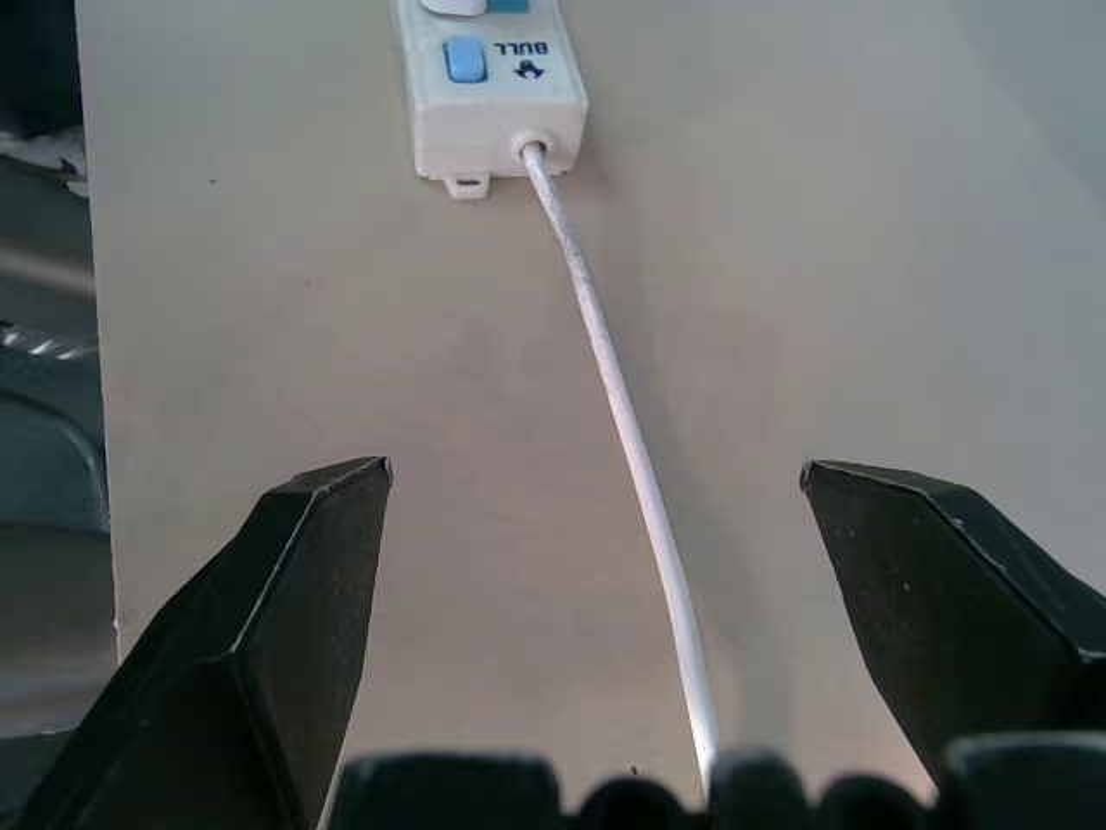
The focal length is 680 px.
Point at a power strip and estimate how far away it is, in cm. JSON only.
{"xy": [489, 68], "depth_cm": 21.1}
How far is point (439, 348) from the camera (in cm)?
20.9
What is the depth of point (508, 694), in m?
0.17
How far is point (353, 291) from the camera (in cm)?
21.2
